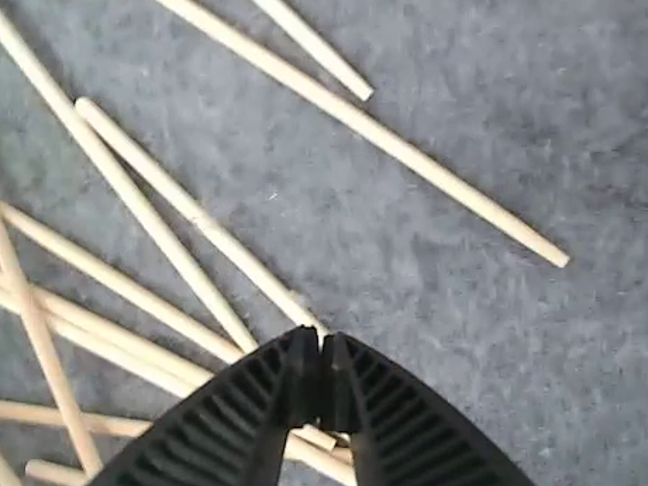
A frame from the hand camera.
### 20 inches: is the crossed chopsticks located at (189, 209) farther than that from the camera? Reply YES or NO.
NO.

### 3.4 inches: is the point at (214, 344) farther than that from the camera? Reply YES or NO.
YES.

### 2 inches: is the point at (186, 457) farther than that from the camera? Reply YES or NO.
YES.

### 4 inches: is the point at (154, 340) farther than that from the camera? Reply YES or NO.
YES.

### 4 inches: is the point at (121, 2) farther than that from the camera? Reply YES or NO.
YES.

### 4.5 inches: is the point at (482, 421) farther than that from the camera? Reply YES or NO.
YES.

